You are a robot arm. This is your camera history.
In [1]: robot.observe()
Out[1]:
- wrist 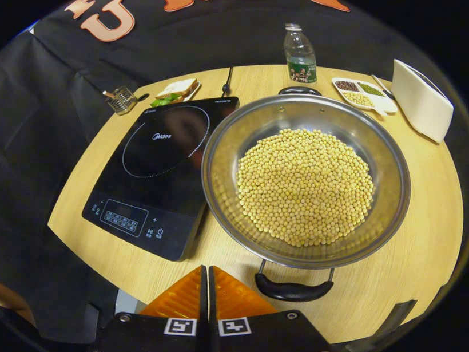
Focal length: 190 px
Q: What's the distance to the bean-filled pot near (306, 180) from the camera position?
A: The range from the camera to the bean-filled pot near (306, 180) is 253 mm.
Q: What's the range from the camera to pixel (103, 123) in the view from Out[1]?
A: Looking through the camera, pixel (103, 123) in the view from Out[1] is about 781 mm away.
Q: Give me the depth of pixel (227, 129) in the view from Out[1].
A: Seen from the camera, pixel (227, 129) in the view from Out[1] lies at a depth of 262 mm.
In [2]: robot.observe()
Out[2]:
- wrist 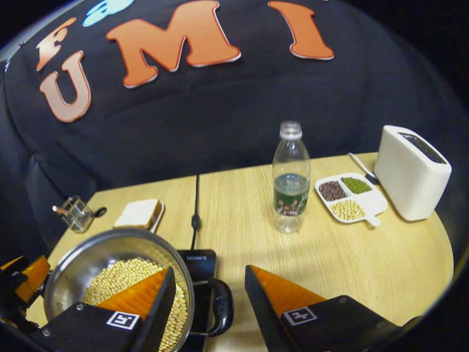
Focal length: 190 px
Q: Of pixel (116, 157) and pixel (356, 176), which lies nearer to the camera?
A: In the comparison between pixel (116, 157) and pixel (356, 176), the closer to the camera is pixel (356, 176).
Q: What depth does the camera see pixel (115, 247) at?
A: In camera coordinates, pixel (115, 247) has a depth of 248 mm.
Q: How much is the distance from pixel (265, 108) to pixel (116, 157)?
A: distance from pixel (265, 108) to pixel (116, 157) is roughly 494 mm
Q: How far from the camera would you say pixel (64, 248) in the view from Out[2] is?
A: The photo places pixel (64, 248) in the view from Out[2] at a depth of 350 mm.
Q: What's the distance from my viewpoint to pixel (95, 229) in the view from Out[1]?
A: Along the camera's viewing axis, pixel (95, 229) in the view from Out[1] is 298 mm out.
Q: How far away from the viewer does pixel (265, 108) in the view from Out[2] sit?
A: Measured from the camera, pixel (265, 108) in the view from Out[2] is 481 mm away.
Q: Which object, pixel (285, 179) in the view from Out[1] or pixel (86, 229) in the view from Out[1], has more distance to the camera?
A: Checking pixel (285, 179) in the view from Out[1] against pixel (86, 229) in the view from Out[1], the farther from the camera turns out to be pixel (86, 229) in the view from Out[1].
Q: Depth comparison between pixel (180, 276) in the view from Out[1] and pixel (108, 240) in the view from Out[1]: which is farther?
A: Seen from the camera, of pixel (180, 276) in the view from Out[1] and pixel (108, 240) in the view from Out[1] the further one is pixel (108, 240) in the view from Out[1].
